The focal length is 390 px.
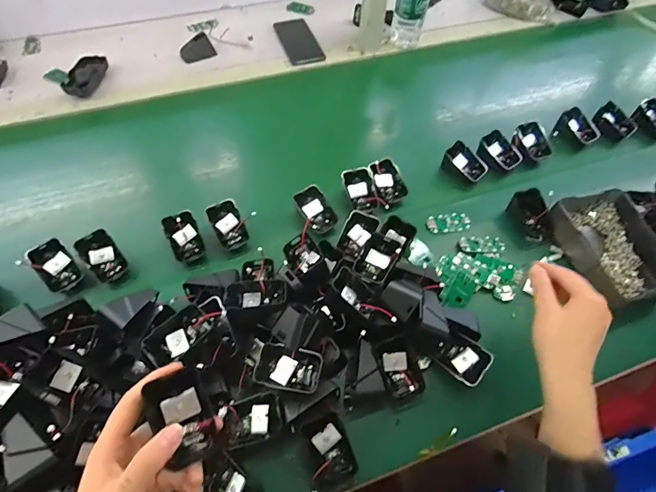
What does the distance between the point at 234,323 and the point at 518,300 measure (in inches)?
14.40

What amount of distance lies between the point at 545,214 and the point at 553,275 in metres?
0.18

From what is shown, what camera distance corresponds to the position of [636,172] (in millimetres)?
667

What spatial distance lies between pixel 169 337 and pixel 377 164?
37.9cm

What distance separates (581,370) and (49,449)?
496mm

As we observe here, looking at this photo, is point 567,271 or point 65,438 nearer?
point 65,438

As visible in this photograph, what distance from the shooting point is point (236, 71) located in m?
0.79

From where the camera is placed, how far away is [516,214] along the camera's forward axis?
0.58 m

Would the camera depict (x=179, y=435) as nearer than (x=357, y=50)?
Yes

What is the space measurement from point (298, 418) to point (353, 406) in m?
0.07

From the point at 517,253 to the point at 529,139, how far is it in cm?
23.0

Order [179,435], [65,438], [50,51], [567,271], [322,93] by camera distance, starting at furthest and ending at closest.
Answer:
[50,51], [322,93], [567,271], [65,438], [179,435]

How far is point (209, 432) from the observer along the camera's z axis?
0.31m

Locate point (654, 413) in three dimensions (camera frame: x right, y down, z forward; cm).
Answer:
(61.7, 31.6, 73.4)

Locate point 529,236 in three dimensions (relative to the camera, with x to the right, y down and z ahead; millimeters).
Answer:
(298, -14, 574)

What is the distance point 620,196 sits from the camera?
57.6 centimetres

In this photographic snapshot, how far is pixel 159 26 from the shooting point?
874 millimetres

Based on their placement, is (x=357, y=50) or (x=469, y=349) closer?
(x=469, y=349)

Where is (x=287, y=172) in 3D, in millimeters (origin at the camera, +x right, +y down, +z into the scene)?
(-78, -142, 754)

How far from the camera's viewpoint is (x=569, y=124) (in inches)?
27.27

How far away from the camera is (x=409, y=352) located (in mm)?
461

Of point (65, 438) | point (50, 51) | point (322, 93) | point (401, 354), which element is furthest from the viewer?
point (50, 51)

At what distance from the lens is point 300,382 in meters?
0.42
